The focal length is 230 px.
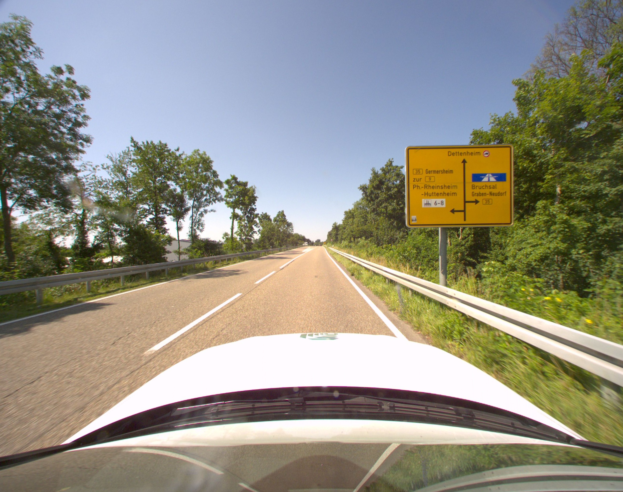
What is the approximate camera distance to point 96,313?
5483mm

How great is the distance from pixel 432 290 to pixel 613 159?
10272 mm

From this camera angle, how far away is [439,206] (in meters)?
5.94

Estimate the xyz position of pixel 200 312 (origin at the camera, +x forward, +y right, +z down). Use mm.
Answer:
(5353, -2650, 1531)

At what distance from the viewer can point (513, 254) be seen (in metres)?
9.17

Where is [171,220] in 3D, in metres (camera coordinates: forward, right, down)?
(28.83, -17.83, -2.92)

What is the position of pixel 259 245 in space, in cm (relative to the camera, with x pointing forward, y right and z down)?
(4919, -1196, 17)

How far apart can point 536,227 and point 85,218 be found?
25.2 metres

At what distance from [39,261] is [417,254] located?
2059 cm

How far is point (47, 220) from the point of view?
48.8 feet

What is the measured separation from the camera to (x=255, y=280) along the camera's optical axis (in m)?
10.1

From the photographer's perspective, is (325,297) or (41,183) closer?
(325,297)

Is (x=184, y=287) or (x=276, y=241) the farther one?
(x=276, y=241)

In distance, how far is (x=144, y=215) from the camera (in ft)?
76.3

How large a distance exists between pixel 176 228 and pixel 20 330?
27.4 meters

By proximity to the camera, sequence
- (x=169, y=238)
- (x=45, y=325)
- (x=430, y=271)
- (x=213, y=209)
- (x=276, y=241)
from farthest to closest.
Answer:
(x=276, y=241) > (x=213, y=209) > (x=169, y=238) > (x=430, y=271) > (x=45, y=325)

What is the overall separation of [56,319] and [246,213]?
4611cm

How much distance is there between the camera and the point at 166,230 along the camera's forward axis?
80.1 ft

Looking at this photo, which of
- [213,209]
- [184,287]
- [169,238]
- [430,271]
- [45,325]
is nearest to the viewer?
[45,325]

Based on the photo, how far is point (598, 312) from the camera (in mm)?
4354

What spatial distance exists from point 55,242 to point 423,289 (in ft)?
76.5

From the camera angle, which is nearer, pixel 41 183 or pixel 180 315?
pixel 180 315

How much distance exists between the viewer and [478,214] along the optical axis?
7.22m
